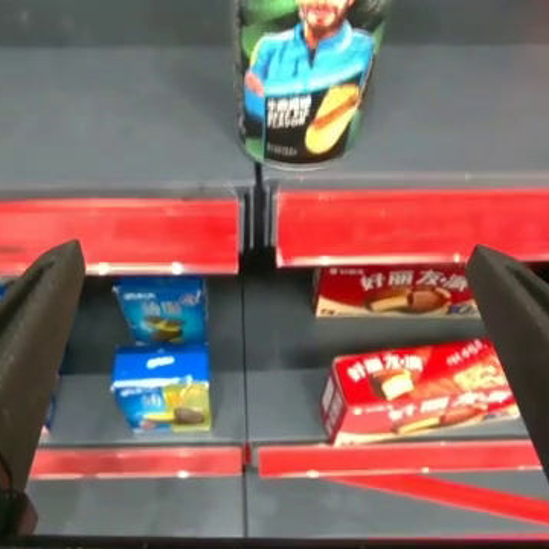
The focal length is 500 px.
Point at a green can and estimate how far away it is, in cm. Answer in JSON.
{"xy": [308, 40], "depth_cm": 22.3}
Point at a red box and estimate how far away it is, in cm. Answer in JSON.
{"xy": [403, 391], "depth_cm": 51.7}
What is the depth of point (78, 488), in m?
0.742
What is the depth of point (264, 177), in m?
0.276
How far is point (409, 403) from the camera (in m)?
0.515
